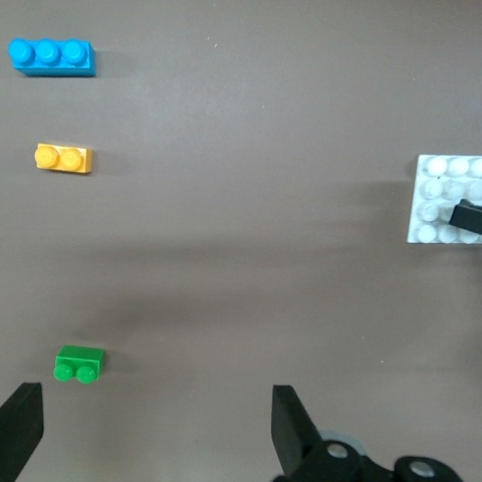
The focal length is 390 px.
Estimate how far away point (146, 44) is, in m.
0.51
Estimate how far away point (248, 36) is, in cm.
50.9
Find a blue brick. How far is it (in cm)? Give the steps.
Location: (45, 57)
Edge pixels: (10, 57), (94, 57)
Size in pixels = 94 - 10 = 84 px
True size ≈ 9.8 cm
Distance = focal length * true size / size in pixels = 390 * 9.8 / 84 = 45.5 cm
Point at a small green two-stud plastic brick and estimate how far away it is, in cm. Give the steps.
Location: (81, 362)
Edge pixels: (55, 362), (101, 367)
Size in pixels = sqrt((101 - 55)^2 + (367 - 362)^2) = 46 px
True size ≈ 6.6 cm
Distance = focal length * true size / size in pixels = 390 * 6.6 / 46 = 56.0 cm
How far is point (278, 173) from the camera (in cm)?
54.7
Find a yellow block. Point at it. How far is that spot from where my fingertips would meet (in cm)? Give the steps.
Where the fingertips would meet: pixel (159, 392), depth ≈ 16.4 cm
Yellow block: pixel (56, 158), depth ≈ 48.7 cm
Forward = object depth - fingertip depth = 48.7 - 16.4 = 32.3 cm
Right of the fingertips ≈ -14.9 cm
Down from the fingertips ≈ -17.2 cm
Distance = sqrt(forward^2 + right^2 + down^2) = sqrt(32.3^2 + (-14.9)^2 + (-17.2)^2) = 39.5 cm
